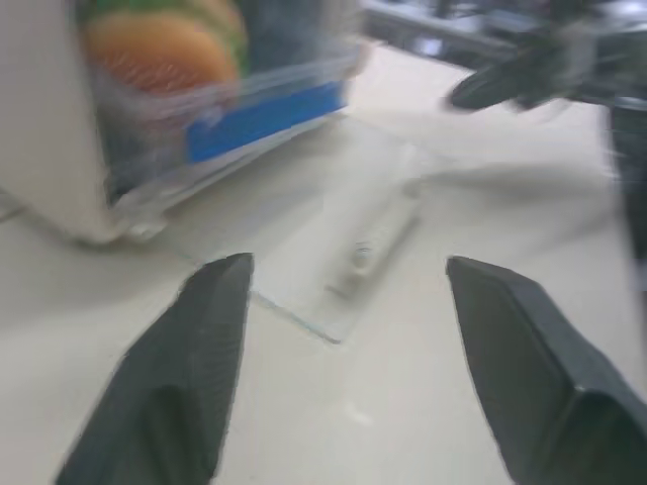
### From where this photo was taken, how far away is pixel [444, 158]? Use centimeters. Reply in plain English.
Relative to the camera, pixel [444, 158] sits at a depth of 38.9 cm.

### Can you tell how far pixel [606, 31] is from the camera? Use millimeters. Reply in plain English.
The depth of pixel [606, 31] is 285 mm.

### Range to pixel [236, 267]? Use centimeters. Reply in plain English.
Looking through the camera, pixel [236, 267] is about 8.9 cm away.

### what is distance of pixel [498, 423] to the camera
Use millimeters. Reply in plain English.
Seen from the camera, pixel [498, 423] lies at a depth of 73 mm.

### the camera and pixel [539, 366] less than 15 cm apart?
yep

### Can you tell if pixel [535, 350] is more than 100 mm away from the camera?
nope

